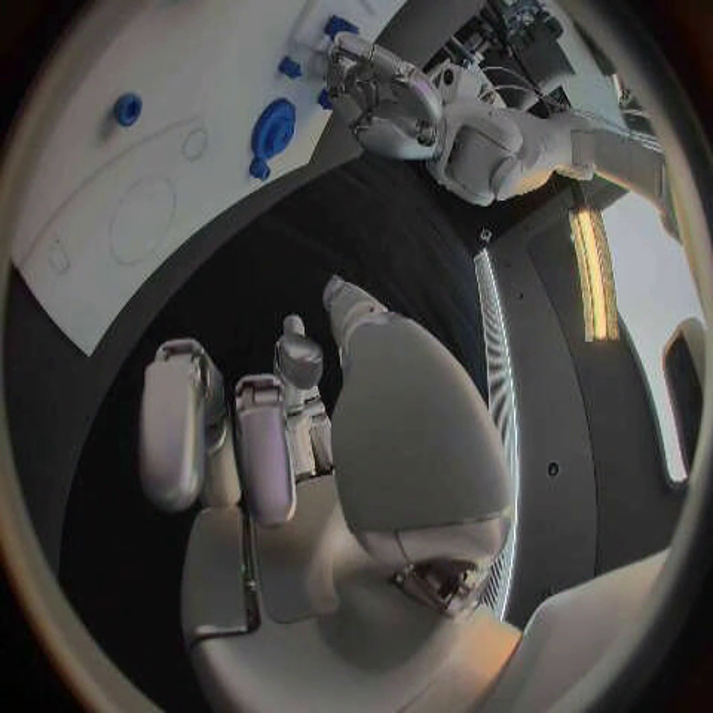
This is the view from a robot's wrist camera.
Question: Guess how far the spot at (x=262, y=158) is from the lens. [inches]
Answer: 6.9 in

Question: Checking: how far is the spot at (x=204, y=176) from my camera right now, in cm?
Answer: 12.7 cm

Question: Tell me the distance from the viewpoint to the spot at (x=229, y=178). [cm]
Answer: 16.4 cm

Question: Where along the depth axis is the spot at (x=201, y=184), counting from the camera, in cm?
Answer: 13.2 cm

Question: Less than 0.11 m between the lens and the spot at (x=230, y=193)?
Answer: no

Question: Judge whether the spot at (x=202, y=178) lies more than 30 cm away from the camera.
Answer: no

